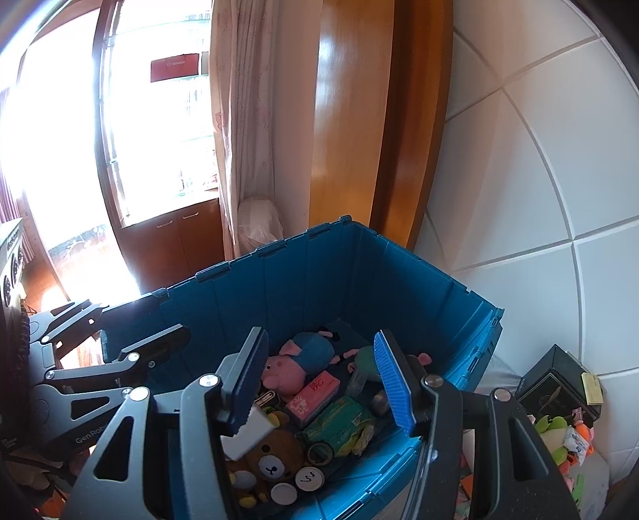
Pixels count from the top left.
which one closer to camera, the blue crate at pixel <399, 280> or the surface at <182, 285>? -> The surface at <182, 285>.
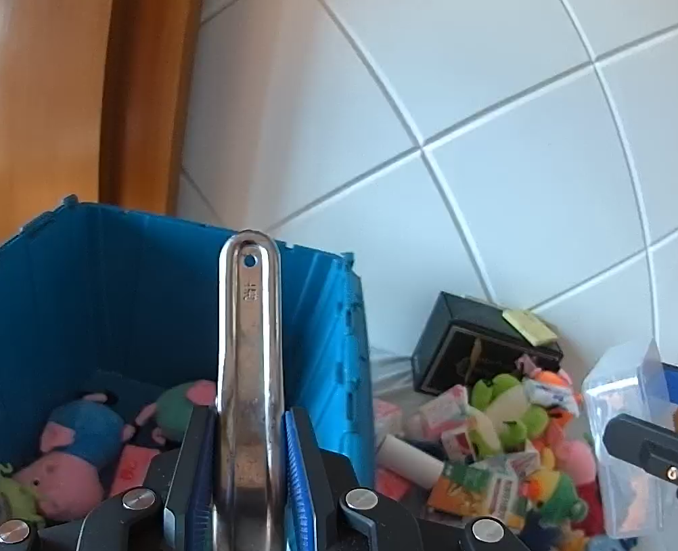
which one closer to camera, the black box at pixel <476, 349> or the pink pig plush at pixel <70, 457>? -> The pink pig plush.
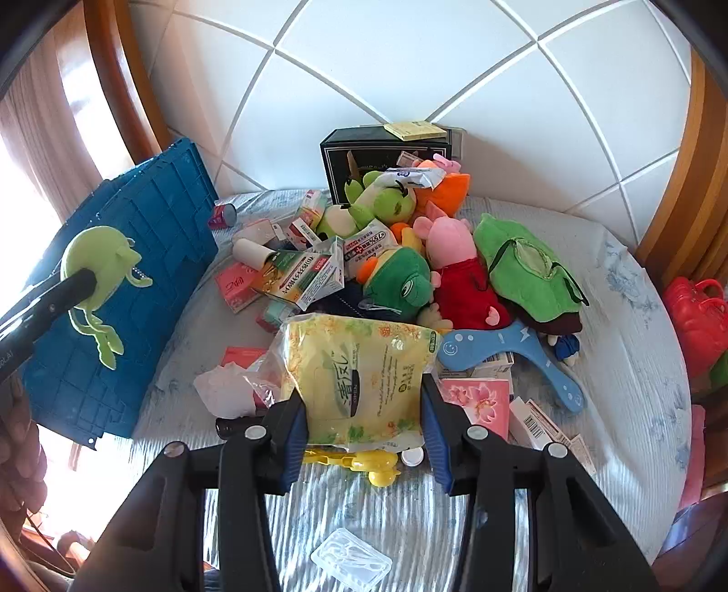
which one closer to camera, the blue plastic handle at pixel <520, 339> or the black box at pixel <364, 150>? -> The blue plastic handle.
